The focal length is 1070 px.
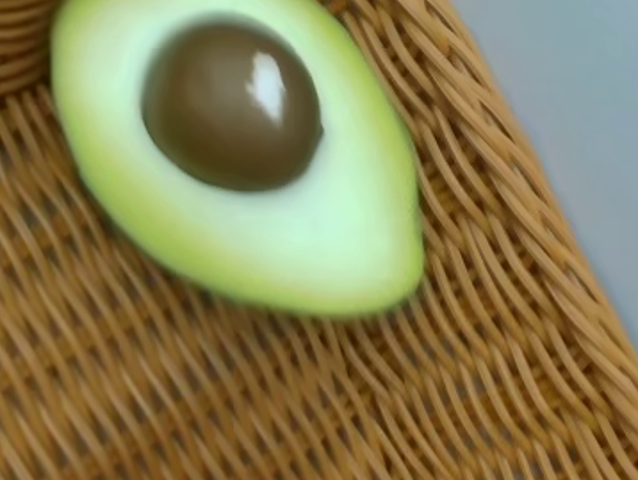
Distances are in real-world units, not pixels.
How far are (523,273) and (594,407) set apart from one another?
33 millimetres

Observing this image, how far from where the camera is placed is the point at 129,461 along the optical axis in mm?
228

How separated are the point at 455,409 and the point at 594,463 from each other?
1.25 inches

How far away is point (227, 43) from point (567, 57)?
0.226 ft

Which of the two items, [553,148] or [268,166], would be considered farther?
[553,148]

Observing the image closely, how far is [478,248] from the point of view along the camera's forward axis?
236 millimetres

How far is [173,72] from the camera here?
0.657ft

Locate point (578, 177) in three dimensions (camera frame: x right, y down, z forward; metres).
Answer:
(0.054, -0.013, 0.233)

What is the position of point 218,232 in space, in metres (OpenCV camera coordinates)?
(-0.019, -0.001, 0.203)

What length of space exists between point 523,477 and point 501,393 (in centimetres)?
2.1

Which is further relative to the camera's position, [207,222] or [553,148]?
[553,148]

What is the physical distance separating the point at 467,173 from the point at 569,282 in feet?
0.100

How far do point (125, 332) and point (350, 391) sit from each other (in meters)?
0.057

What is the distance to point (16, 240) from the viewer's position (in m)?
0.227

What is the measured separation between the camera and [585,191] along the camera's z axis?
0.764 ft

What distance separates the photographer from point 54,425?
222mm

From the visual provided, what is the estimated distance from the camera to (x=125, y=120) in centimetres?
20.1

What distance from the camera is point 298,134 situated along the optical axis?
0.665 feet

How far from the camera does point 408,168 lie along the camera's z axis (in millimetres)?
229

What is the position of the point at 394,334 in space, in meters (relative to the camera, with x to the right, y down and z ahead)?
(0.018, 0.022, 0.253)

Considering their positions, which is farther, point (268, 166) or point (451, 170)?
point (451, 170)
